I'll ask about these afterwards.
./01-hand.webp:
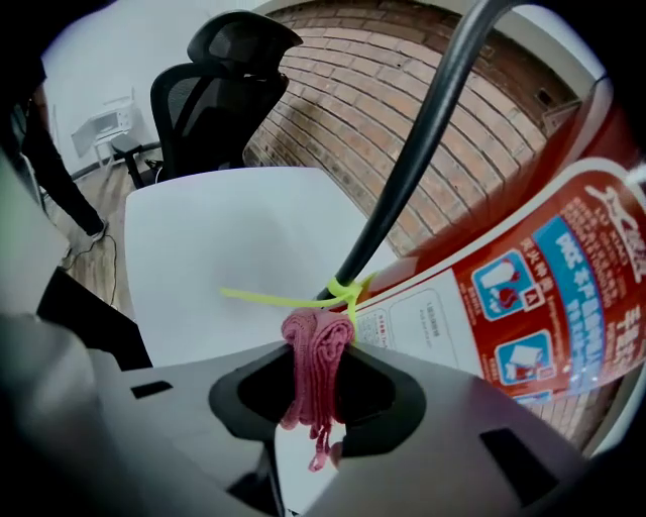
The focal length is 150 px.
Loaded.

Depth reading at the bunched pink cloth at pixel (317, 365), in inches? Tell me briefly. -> Roughly 3.3 inches from the viewpoint.
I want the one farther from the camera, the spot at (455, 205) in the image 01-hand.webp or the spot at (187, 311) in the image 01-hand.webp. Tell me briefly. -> The spot at (455, 205) in the image 01-hand.webp, by depth.
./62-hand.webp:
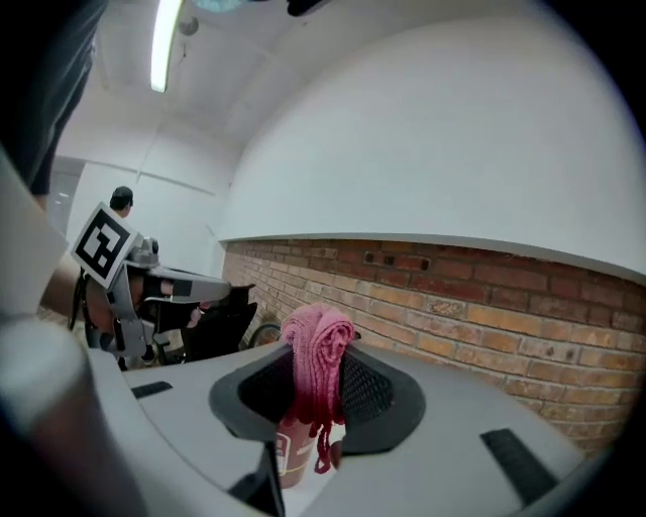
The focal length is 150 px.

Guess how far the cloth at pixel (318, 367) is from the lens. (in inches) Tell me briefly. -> Estimated at 3.4 inches.
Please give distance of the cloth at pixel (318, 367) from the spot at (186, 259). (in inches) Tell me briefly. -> ~104.0 inches
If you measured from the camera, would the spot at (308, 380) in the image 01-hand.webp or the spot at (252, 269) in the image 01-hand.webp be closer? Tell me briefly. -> the spot at (308, 380) in the image 01-hand.webp
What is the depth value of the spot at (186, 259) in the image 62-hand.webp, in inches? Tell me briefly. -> 73.0 inches, roughly.
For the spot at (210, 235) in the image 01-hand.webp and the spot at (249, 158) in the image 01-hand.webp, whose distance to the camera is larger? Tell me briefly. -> The spot at (249, 158) in the image 01-hand.webp is deeper.
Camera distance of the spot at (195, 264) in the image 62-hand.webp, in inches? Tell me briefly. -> I'd estimate 76.9 inches.
